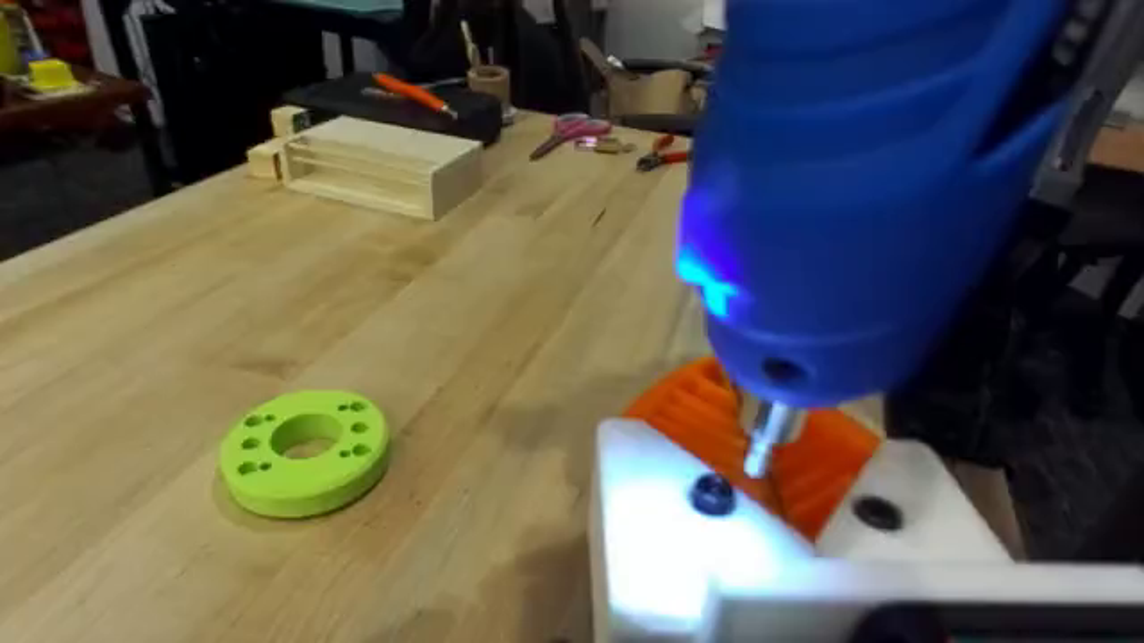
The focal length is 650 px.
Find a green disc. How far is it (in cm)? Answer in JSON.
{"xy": [304, 449], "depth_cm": 37.9}
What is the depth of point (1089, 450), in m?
1.553
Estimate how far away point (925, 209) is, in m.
0.093
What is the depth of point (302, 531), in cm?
33.6
